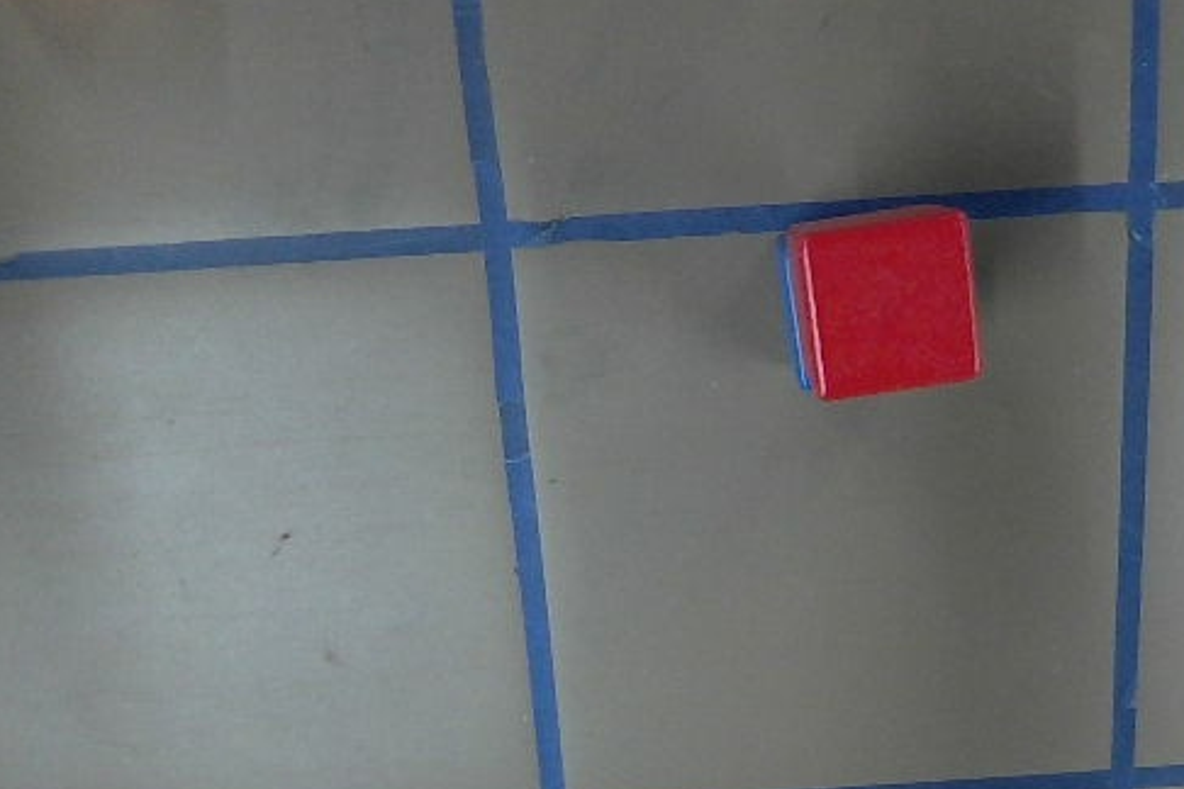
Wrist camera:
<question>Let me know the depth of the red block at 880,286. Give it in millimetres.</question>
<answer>Maybe 364 mm.</answer>
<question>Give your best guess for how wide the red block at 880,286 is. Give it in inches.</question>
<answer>About 2 in across.</answer>
